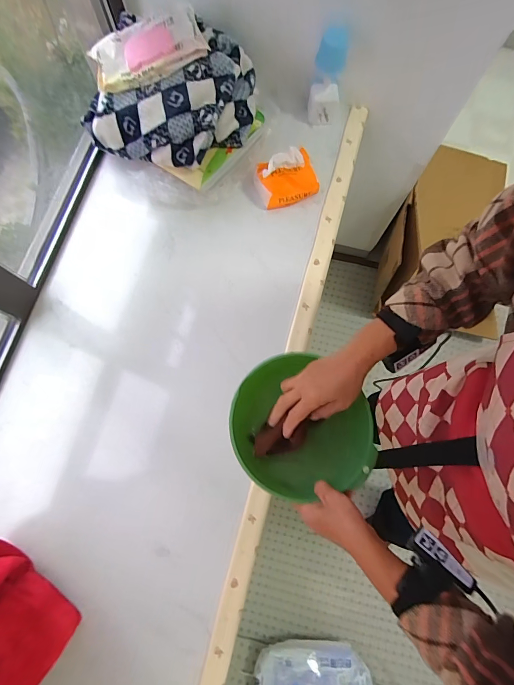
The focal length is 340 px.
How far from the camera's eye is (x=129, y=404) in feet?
2.04

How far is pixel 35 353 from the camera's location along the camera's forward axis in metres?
0.63

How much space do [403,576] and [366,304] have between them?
1011mm

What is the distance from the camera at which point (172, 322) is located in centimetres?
66.0

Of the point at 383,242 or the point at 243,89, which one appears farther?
the point at 383,242

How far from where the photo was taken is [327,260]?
672 millimetres

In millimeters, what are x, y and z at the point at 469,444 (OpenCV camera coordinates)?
(245, 118, 387)

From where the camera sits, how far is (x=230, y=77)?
0.62 m

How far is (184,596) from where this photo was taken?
1.753ft

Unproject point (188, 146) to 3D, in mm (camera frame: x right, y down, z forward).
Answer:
(-123, -354, 632)

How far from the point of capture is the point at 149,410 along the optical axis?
62.2cm

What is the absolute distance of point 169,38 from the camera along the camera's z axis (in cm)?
59.3

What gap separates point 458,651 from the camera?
0.28 m

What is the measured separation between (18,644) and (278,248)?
2.433 ft

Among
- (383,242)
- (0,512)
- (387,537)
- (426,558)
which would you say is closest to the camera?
(426,558)

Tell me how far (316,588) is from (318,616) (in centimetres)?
7.3

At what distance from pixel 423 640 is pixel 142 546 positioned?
0.43 meters

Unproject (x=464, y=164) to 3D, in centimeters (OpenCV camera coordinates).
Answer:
(83.2, -71.4, 138.3)

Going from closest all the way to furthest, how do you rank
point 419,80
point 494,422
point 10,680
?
point 494,422
point 10,680
point 419,80

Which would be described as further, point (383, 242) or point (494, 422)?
point (383, 242)

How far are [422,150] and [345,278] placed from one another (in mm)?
494

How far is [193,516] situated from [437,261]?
1.740ft
